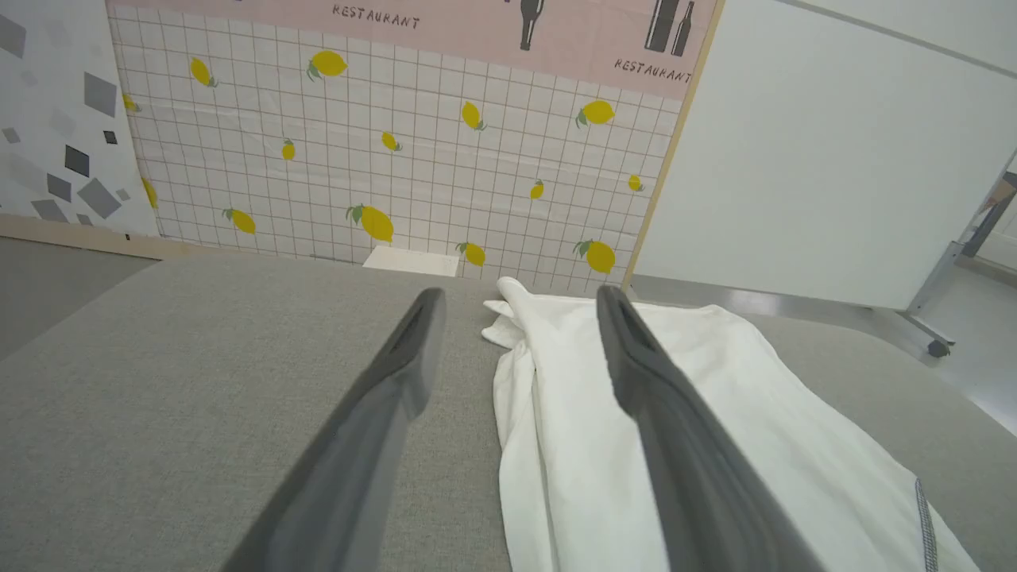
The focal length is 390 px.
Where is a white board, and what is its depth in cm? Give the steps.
Location: (848, 141)
Endpoints: (795, 294), (885, 36)
Size in the image = √((885 − 795)² + (294 − 36)²) = 273 px
Real size ≈ 78.5 cm
Distance from the camera = focal length × real size / size in the image = 390 × 78.5 / 273 = 112.1 cm
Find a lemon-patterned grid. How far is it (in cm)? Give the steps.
Location: (397, 152)
Endpoints: (130, 119), (648, 194)
Size in the image = √((648 − 130)² + (194 − 119)²) = 523 px
Real size ≈ 124.5 cm
Distance from the camera = focal length × real size / size in the image = 390 × 124.5 / 523 = 92.8 cm
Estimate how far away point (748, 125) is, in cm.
106.5
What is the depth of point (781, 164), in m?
1.117
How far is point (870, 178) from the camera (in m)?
1.144
